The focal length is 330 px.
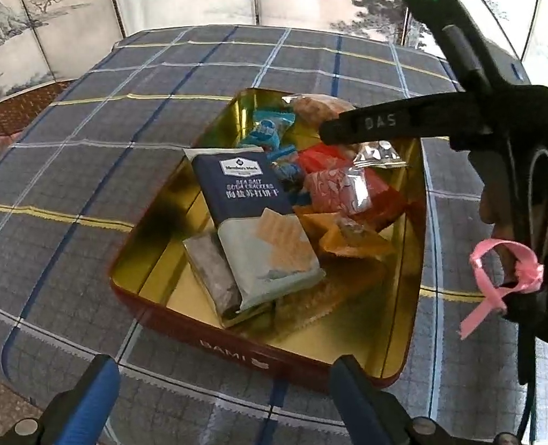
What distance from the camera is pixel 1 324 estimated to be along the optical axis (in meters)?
0.195

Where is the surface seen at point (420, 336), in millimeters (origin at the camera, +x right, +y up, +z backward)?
(107, -76, -208)

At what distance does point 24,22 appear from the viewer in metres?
0.960

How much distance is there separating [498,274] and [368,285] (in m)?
0.131

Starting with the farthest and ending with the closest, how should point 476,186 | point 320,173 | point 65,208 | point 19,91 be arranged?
point 19,91 > point 476,186 > point 65,208 > point 320,173

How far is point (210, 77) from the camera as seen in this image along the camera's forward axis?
0.442 m

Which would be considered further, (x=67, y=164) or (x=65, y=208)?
(x=67, y=164)

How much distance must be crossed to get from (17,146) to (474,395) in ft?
1.929

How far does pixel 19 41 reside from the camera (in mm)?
1026

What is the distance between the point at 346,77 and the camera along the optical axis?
452 millimetres

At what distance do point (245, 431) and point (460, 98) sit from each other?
0.678ft

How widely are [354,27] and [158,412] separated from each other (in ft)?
3.845

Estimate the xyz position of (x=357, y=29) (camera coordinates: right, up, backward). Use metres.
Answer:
(0.304, 0.661, -0.965)

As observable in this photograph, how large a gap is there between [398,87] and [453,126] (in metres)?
0.372

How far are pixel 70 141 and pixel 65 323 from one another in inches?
10.14

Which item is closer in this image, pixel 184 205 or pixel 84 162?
pixel 184 205

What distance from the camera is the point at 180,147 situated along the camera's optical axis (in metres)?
0.332

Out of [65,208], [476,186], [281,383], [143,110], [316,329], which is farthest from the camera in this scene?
[143,110]

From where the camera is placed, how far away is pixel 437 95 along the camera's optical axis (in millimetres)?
129

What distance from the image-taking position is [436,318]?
8.53 inches

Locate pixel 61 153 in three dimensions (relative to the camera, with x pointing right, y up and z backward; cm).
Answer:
(-25.2, 9.5, -33.8)

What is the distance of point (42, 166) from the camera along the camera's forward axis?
1.062 ft

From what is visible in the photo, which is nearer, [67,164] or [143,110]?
[67,164]
